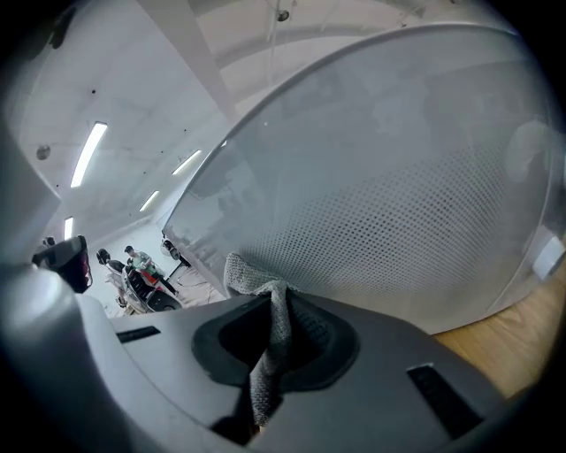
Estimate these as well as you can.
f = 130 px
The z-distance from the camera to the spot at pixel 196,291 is 236 centimetres.
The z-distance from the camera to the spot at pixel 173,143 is 321 centimetres.
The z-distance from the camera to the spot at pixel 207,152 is 419 centimetres.
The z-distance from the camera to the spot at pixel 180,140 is 328 centimetres.
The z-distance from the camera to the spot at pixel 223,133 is 397 centimetres.
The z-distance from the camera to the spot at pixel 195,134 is 347 centimetres.
